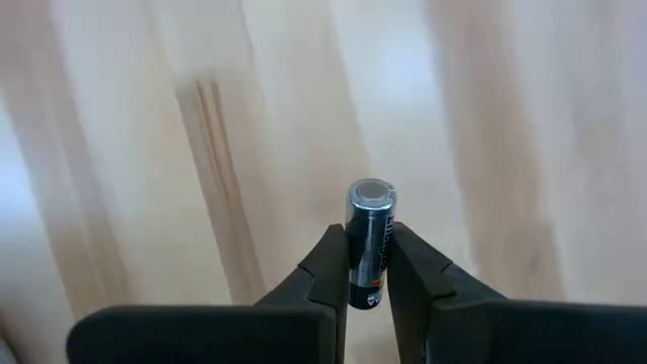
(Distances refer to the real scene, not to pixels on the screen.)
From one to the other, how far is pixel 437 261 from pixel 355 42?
0.379ft

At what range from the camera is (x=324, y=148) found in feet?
0.531

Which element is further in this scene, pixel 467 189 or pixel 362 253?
pixel 467 189

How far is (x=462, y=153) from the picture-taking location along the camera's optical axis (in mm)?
159

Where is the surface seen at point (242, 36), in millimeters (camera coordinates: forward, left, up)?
(156, 41, 70)

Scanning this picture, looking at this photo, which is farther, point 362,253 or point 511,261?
point 511,261

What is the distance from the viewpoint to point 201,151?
165 millimetres

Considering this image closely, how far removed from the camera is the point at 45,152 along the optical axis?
16.8 cm

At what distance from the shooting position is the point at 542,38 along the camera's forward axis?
151 millimetres

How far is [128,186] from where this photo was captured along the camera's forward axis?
0.169m

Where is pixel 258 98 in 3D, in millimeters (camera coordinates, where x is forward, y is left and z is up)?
(160, 33, 42)

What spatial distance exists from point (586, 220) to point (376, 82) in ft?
0.409

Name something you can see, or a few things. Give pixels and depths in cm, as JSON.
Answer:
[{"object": "dark cylindrical battery", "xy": [369, 241], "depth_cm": 9.2}]

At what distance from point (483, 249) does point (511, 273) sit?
1.9 centimetres

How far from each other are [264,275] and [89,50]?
14.3cm

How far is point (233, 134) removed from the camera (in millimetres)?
163

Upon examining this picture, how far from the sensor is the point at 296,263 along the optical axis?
0.559ft
